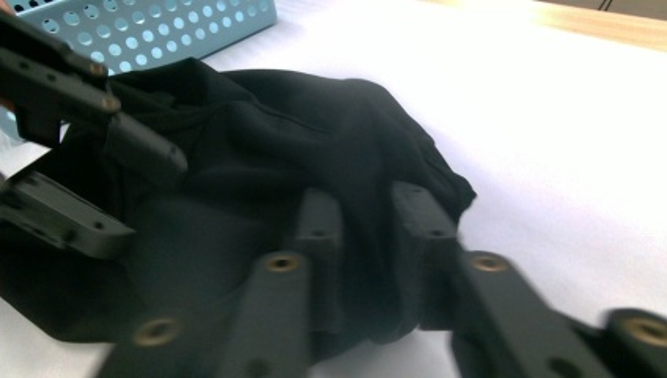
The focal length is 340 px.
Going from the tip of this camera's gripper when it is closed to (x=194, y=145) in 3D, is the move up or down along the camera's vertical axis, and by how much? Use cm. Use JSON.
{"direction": "up", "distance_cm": 2.8}

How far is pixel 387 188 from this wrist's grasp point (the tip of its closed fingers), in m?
0.015

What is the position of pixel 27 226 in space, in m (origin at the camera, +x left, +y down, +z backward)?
(0.115, 0.014, -0.128)

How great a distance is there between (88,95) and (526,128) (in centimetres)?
23.3

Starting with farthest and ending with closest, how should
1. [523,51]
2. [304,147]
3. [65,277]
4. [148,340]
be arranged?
[523,51]
[65,277]
[304,147]
[148,340]

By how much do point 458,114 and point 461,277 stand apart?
180 mm

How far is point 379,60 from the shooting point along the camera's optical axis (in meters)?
0.287

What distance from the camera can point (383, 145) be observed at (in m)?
0.134

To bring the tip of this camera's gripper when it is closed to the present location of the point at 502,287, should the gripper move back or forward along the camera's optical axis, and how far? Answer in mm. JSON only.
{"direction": "back", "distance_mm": 51}

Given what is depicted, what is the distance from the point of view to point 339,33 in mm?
334

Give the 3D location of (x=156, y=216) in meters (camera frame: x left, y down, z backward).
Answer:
(0.088, 0.014, -0.170)

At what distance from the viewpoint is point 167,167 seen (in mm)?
164

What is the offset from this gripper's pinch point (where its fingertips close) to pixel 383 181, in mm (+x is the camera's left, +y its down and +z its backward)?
(-9, -9, -11)

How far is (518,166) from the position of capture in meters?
0.188

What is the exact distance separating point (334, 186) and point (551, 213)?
0.387ft

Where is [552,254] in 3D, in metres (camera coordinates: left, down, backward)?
(-0.098, 0.029, -0.151)

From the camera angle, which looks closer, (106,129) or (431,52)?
(106,129)

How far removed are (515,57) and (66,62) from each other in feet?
0.939

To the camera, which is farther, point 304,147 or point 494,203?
point 494,203

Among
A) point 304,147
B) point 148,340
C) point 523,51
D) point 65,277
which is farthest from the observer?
point 523,51

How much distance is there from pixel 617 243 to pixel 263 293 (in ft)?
0.538

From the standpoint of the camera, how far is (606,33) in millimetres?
300

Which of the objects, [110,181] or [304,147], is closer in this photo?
[304,147]

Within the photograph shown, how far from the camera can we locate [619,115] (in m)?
0.202

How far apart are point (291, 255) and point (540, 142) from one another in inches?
7.25

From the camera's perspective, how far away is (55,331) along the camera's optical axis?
0.513ft

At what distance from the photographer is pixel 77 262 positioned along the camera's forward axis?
0.564 ft
